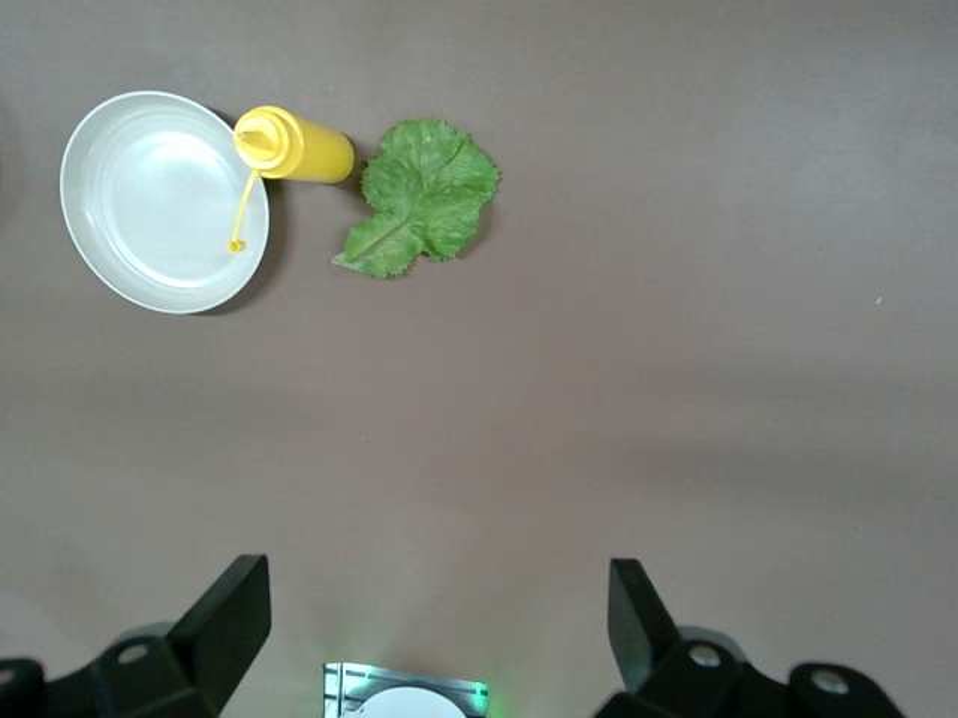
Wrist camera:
Where in the image do you see the lettuce leaf, and how far from the camera (in inches)?
(415, 199), 20 inches

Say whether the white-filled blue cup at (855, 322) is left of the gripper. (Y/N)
No white-filled blue cup in view

